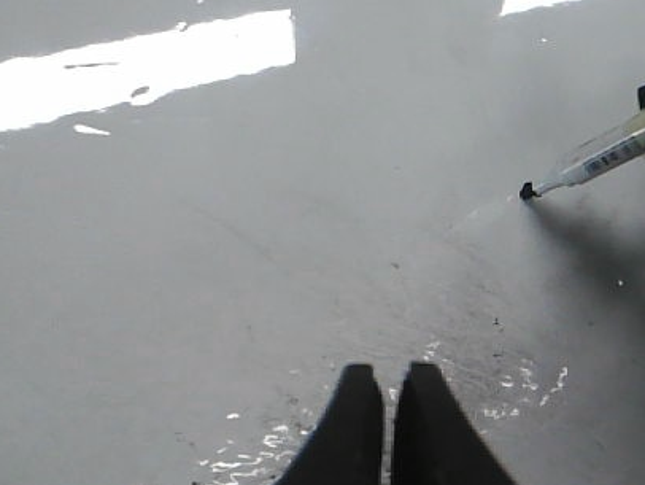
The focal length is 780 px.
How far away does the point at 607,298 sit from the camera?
0.35 meters

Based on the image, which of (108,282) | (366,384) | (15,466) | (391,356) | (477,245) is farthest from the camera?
(477,245)

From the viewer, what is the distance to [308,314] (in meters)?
0.28

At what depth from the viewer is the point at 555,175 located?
34.5cm

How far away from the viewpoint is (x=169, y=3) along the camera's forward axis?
11.58 inches

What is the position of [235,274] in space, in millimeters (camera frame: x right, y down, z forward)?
(-30, 11, 276)

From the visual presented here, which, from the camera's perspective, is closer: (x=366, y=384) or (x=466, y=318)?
(x=366, y=384)

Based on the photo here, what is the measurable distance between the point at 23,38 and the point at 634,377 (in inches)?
10.92

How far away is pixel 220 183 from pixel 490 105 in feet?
0.45

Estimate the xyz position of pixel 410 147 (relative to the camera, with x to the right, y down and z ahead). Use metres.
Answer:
(0.037, -0.040, 0.323)

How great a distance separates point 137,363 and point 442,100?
0.557 feet

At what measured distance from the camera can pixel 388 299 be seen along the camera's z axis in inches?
11.75

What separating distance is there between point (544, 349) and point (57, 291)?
18.9cm

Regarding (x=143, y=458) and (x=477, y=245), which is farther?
(x=477, y=245)

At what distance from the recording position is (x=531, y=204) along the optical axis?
0.34 metres

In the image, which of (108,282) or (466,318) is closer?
(108,282)

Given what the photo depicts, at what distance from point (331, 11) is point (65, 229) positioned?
0.14 m

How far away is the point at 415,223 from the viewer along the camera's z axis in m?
0.31

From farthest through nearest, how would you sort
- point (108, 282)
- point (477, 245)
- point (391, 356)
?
point (477, 245) > point (391, 356) > point (108, 282)

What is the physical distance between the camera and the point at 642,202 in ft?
1.23

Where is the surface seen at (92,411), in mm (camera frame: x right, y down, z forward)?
(-68, 50, 246)

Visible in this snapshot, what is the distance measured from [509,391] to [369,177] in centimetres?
10.1

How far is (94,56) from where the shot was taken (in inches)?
10.88
